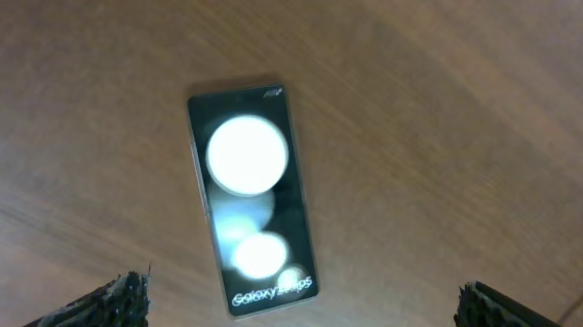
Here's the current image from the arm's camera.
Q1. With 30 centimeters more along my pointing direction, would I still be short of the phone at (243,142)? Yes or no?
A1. no

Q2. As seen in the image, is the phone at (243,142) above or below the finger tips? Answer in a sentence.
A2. In the image, the phone at (243,142) is above the finger tips.

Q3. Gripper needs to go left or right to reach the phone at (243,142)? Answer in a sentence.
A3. I'm going with left.

